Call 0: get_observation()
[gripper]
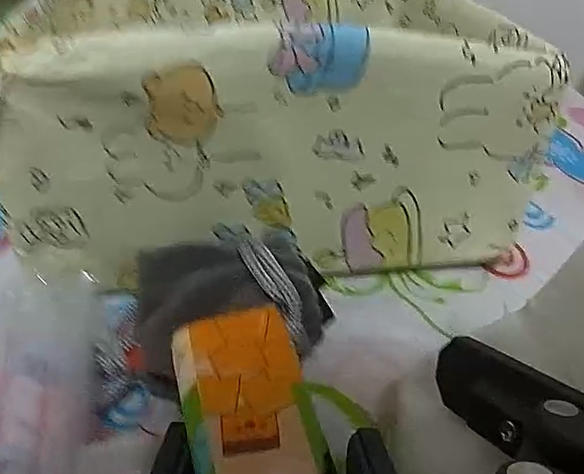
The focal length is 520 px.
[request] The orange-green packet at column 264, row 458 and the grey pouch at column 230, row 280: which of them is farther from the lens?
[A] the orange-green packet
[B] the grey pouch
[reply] B
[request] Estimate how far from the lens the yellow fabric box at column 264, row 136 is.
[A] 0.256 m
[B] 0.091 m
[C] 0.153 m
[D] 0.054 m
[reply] C
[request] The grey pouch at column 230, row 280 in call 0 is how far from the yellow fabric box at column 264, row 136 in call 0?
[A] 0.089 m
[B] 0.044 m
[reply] B
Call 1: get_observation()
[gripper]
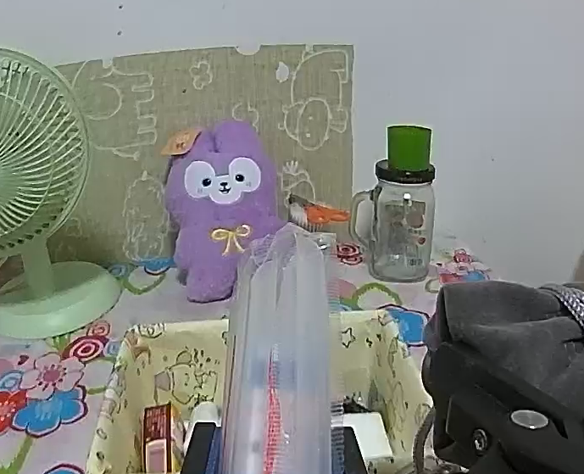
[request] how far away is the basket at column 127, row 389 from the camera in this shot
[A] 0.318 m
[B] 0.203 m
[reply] A
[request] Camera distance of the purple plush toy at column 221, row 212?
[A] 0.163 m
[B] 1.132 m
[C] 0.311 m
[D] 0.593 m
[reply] D
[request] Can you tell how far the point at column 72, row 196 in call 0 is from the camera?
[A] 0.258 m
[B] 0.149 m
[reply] B
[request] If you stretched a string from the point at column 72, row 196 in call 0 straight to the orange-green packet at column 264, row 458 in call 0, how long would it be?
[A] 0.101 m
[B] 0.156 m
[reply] A
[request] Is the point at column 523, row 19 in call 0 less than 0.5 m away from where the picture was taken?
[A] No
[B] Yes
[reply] A
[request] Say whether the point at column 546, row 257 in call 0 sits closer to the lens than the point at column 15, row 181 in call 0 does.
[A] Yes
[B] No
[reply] B
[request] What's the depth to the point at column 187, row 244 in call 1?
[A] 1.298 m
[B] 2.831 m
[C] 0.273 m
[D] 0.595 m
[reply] D
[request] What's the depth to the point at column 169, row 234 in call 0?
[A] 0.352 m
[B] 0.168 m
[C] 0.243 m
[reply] B
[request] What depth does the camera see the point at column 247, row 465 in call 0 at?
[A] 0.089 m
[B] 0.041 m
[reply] A
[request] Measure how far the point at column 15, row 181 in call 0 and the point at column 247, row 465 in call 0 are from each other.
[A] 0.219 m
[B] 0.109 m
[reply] B
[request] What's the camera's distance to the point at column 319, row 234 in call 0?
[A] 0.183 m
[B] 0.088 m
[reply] A
